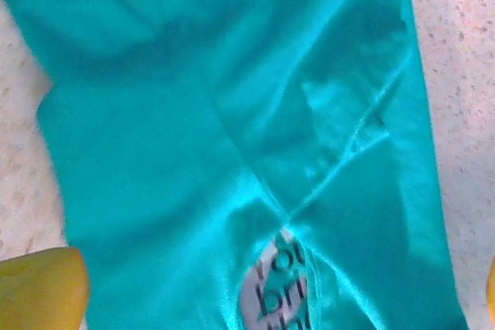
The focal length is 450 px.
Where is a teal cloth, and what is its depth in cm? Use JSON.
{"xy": [212, 8], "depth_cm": 21.1}
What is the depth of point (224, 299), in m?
0.225
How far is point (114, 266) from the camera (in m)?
0.206
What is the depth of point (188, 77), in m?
0.203
